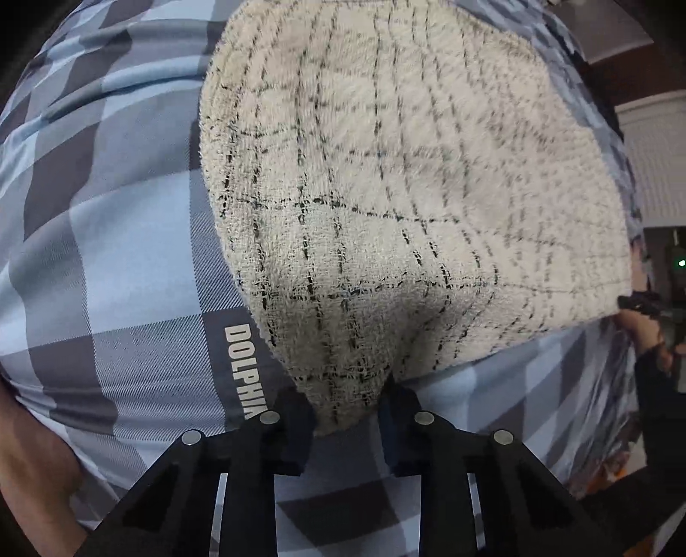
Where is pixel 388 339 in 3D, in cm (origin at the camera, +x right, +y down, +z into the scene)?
(1.8, 2.0, 11.5)

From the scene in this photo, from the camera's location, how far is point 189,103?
0.104 metres

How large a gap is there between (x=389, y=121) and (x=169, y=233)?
13.3cm

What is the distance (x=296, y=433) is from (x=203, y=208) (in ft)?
0.365

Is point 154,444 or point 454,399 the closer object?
point 154,444

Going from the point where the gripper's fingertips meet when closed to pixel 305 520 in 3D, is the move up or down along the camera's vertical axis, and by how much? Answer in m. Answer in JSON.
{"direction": "down", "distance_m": 0.116}

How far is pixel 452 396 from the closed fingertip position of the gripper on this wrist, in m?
0.078

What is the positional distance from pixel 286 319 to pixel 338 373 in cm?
3.2

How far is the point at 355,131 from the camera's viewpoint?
117 millimetres

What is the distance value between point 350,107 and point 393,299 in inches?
4.08

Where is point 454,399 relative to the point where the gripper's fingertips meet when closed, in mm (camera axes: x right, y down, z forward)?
(70, 34, 22)

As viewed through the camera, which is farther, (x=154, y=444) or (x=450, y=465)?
(x=154, y=444)

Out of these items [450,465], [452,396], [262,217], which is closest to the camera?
[450,465]

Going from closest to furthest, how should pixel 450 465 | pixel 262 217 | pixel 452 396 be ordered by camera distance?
pixel 450 465 < pixel 262 217 < pixel 452 396

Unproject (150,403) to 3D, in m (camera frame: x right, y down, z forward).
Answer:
(-0.111, 0.061, 0.108)

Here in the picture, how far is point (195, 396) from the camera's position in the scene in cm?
11.6

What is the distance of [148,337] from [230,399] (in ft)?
0.184

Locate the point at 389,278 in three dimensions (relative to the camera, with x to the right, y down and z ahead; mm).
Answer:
(18, -7, 113)

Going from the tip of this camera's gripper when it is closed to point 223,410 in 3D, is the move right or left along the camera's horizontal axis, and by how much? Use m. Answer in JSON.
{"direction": "left", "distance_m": 0.066}

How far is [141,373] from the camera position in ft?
0.354

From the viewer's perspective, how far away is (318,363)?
108mm

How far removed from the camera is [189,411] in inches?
4.53

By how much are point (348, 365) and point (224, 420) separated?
7.7cm

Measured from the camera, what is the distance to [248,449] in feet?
0.211

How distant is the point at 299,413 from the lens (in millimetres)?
88

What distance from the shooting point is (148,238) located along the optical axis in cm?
10.8
